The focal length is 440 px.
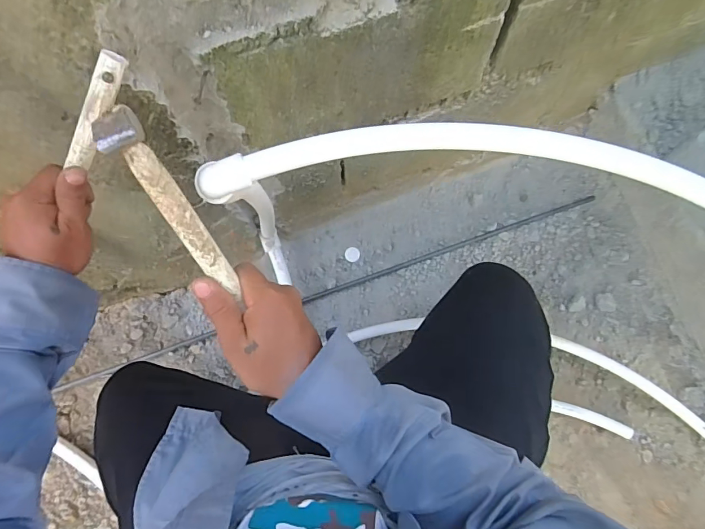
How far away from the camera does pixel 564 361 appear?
83.1 centimetres

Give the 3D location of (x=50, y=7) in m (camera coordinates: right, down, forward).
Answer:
(-0.219, -0.187, 0.313)

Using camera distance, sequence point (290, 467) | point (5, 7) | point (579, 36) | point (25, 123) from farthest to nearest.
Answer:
point (579, 36), point (290, 467), point (25, 123), point (5, 7)

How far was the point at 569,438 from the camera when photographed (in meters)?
0.79

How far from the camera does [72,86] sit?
38.0cm

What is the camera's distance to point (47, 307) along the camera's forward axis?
39.6cm

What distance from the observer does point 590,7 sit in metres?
0.53

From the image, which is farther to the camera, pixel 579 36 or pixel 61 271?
pixel 579 36

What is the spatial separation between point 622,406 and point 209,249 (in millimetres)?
800

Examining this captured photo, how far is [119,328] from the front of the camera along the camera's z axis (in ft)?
2.94

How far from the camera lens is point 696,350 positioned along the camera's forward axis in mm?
775

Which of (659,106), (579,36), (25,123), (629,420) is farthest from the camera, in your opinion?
(629,420)

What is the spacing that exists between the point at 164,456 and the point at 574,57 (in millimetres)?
789

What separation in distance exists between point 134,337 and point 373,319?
48.7 centimetres

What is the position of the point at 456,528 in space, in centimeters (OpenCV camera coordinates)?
(7.9, 20.1, 33.7)

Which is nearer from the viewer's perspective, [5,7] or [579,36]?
[5,7]

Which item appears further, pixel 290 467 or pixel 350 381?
pixel 290 467

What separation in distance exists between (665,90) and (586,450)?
0.63 m

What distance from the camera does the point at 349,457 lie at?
374 mm

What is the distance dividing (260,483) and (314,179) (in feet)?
1.44

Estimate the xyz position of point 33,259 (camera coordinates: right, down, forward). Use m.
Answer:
(-0.291, -0.004, 0.398)

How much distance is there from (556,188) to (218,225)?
2.139ft

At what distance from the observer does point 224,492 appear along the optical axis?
1.248ft
